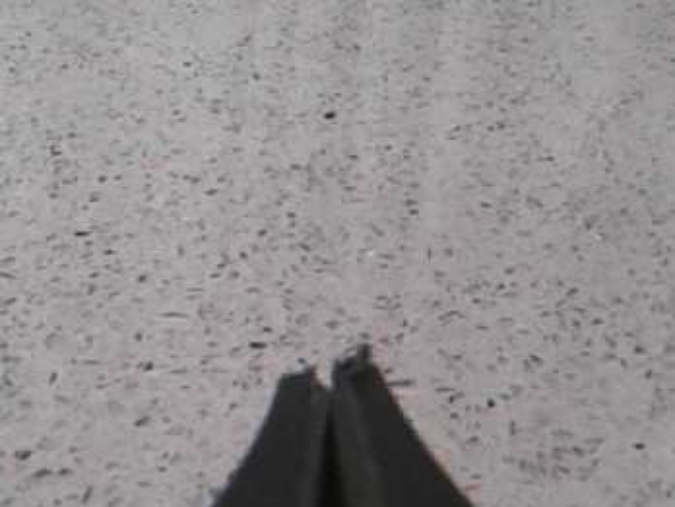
Looking at point 396,41 and point 165,136, what sits nearer the lens is point 165,136.
A string stretched from point 462,135 to point 396,41 would measure 0.05 m.
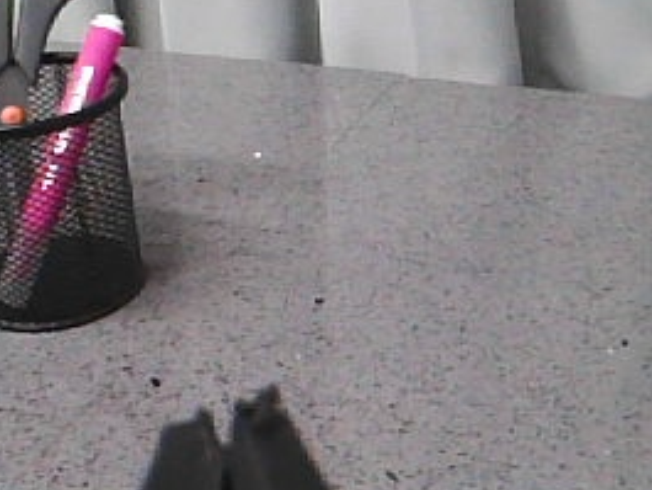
Looking at point 350,309 and point 547,193, what sits nearer the lens is point 350,309.
A string stretched from point 45,469 to point 180,13 would measure 0.44 m.
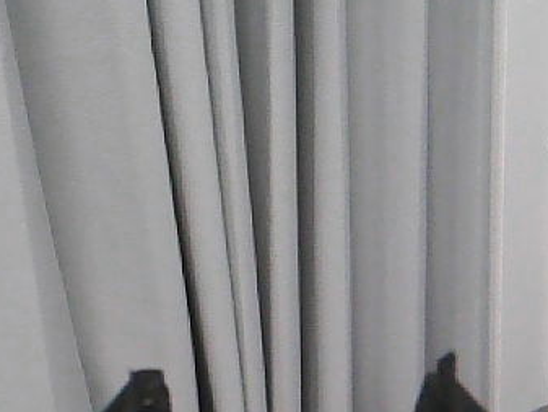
Looking at point 490,359 and point 405,52, what sits nearer the lens is point 405,52.
A string stretched from point 360,381 to point 366,290 would measure 0.10 m.
